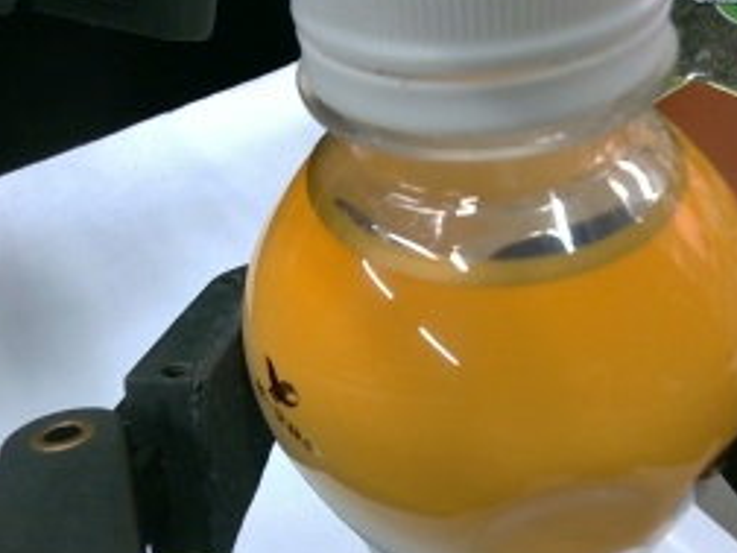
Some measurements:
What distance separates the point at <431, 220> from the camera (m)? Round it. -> 0.06 metres
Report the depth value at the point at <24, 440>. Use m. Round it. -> 0.07 metres
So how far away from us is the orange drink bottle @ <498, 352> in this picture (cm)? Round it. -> 6 centimetres
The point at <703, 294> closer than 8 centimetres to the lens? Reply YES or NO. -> YES
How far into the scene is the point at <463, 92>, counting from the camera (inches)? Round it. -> 2 inches
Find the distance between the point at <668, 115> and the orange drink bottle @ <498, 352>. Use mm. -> 176 millimetres
